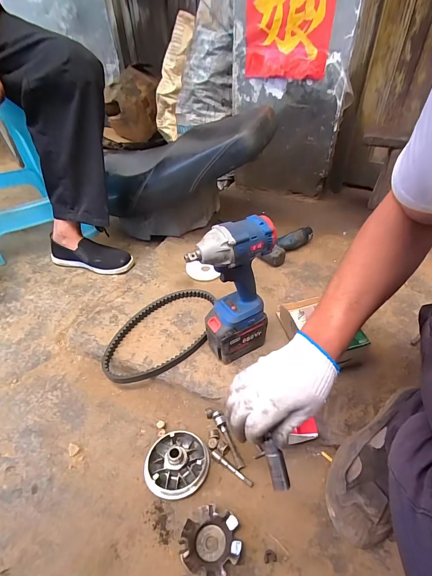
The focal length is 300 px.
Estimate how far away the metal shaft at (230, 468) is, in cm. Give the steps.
Opposite edges: (210, 450), (252, 487)
True size ≈ 9.2 cm
Size in pixels = sqrt((252 - 210)^2 + (487 - 450)^2) = 56 px
Distance from the camera = focal length * true size / size in pixels = 300 * 9.2 / 56 = 49.3 cm
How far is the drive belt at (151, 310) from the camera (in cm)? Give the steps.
Opposite edges: (104, 374), (216, 299)
True size ≈ 30.2 cm
Size in pixels = sqrt((216 - 104)^2 + (374 - 299)^2) = 135 px
Distance from the camera = focal length * true size / size in pixels = 300 * 30.2 / 135 = 67.1 cm
